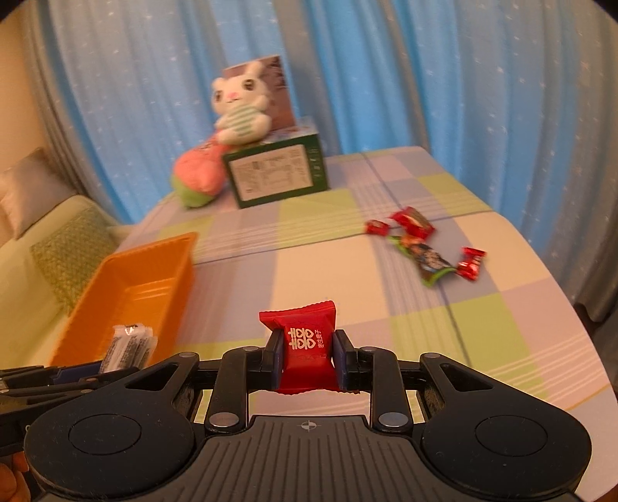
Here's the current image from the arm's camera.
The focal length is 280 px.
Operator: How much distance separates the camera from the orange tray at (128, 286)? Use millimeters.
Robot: About 476 millimeters from the camera.
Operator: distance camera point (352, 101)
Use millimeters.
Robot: I'd say 780 millimeters.
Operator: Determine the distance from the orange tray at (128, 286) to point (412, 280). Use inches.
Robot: approx 19.4 inches
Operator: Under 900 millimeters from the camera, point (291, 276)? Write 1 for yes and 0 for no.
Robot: 1
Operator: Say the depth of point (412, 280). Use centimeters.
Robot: Approximately 35.8 centimeters.
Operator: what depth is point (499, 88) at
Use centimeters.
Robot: Roughly 55.1 centimeters.
